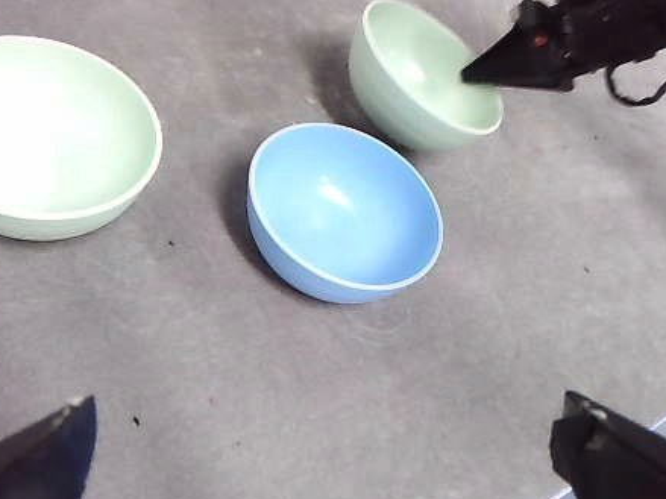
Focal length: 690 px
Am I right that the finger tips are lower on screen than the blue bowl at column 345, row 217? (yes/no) yes
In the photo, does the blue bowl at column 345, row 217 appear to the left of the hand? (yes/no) no
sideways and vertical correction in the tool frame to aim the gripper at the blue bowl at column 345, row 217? right 0.012 m and down 0.062 m
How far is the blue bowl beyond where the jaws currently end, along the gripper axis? 0.371 m
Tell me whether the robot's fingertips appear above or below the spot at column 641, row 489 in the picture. above
